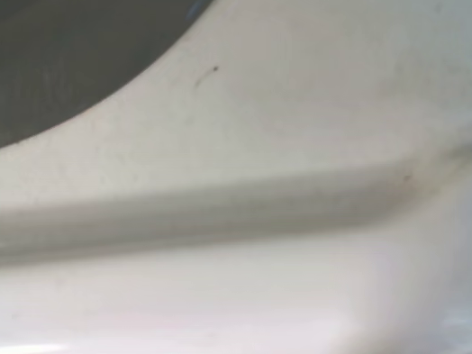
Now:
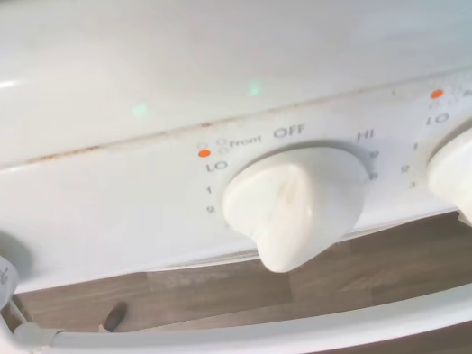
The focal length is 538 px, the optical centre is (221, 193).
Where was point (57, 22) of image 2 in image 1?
[35, 308]
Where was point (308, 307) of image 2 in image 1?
hidden
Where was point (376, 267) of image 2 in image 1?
hidden
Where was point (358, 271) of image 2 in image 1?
hidden
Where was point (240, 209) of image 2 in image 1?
out of view
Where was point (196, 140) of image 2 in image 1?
out of view
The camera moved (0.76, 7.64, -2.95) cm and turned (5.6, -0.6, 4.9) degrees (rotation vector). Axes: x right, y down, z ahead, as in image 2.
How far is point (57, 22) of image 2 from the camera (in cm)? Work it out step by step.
Same point in image 1: (35, 308)
Lens distortion: small
Corrected for the turn = (35, 308) rotated by (-5.6, 0.6, -4.9) degrees = (49, 380)
Parallax in y = 380 - 22 = 358 px
Pixels from centre = 380 - 193 = 187 px
Depth = (focal length · move down - pixels from centre · move ahead) / parallax = (538 · 7.64 - 187 · (-2.95)) / 358 = (4110.32 - (-551.65)) / 358 = 4661.97 / 358 = 13.0 cm
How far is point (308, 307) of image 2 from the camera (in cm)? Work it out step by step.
Same point in image 1: hidden, so can't triangulate
Estimated depth ≈ 105.7 cm
